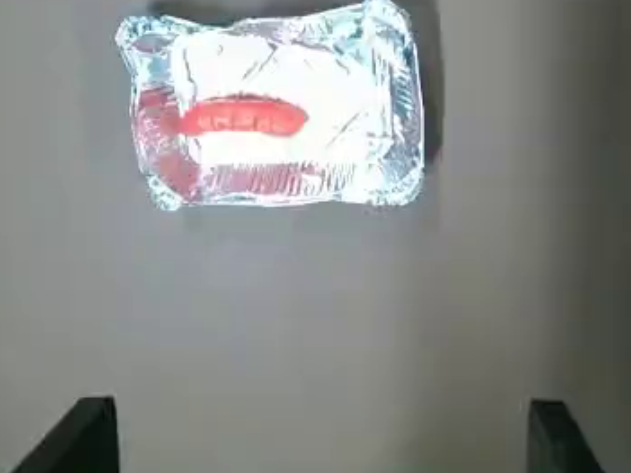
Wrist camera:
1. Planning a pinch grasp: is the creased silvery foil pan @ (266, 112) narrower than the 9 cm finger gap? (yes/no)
No.
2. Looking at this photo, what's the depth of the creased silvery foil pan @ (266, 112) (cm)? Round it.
56 cm.
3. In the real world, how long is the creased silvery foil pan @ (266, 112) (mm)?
223 mm.
